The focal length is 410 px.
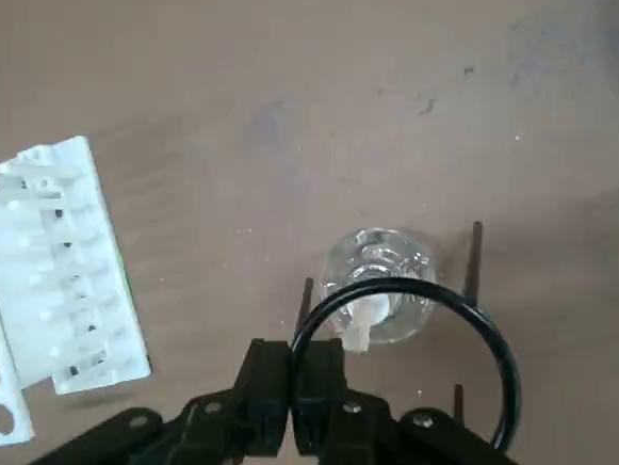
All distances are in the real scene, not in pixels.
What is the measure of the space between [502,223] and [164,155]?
0.894 feet

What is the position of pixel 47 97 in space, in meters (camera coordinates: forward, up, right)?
(0.375, 0.121, -0.236)

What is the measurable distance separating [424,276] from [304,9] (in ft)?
0.72

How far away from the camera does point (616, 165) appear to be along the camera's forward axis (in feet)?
0.87

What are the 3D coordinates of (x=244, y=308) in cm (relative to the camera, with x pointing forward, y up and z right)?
(34.4, -6.3, -5.4)

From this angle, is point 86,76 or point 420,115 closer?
point 420,115

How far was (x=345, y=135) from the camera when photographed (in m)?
0.31

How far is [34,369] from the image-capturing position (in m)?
0.32

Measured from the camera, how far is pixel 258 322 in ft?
1.12

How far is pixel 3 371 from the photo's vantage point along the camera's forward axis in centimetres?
28.9

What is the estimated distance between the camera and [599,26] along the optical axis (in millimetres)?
261

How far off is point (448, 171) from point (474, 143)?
0.086ft

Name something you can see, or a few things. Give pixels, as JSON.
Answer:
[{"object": "thin black wire ring stand", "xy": [483, 331]}]

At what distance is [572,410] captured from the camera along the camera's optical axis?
28.5 cm

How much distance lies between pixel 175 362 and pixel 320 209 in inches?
7.40

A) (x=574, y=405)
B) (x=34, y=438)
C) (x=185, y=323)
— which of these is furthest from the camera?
(x=34, y=438)

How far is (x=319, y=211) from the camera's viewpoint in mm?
320
